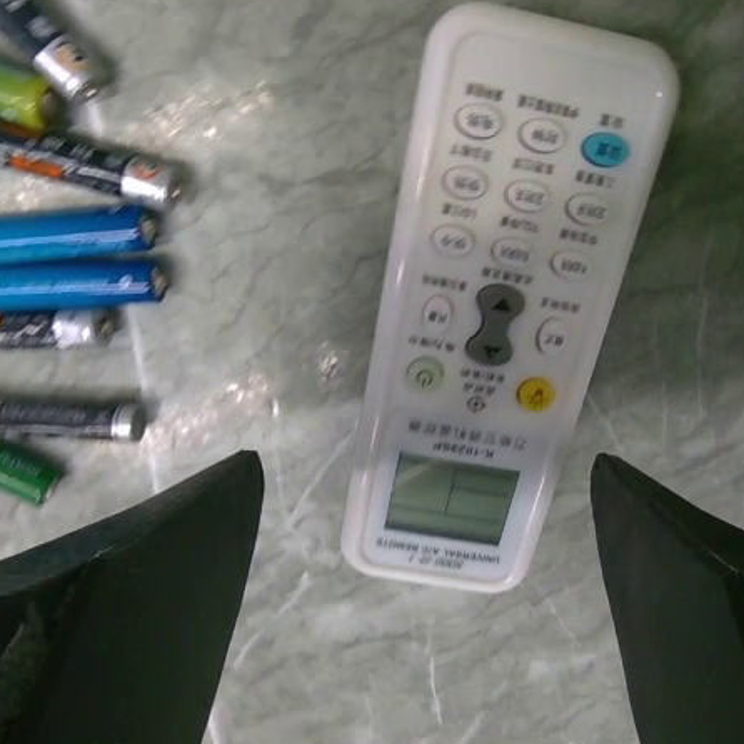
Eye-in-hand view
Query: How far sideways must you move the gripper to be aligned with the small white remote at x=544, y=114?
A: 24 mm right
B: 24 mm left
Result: A
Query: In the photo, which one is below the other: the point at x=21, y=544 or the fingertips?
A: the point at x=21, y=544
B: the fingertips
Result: A
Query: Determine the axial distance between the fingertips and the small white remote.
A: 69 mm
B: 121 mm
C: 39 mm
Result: C
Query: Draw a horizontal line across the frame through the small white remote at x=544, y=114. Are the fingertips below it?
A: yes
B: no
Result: A
